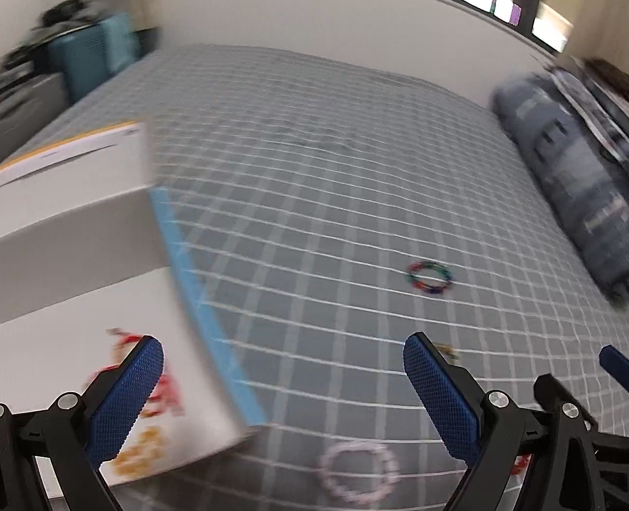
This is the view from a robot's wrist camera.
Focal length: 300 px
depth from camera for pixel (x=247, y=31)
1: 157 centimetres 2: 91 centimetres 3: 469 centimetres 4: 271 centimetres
2
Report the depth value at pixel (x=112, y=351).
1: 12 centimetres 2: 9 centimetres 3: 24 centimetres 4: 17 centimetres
3
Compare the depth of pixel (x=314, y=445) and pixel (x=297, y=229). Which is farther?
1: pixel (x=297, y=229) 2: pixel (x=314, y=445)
1
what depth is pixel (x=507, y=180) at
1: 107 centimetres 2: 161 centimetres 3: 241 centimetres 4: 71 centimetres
4
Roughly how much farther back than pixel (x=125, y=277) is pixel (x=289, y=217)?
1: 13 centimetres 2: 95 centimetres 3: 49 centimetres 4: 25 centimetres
1
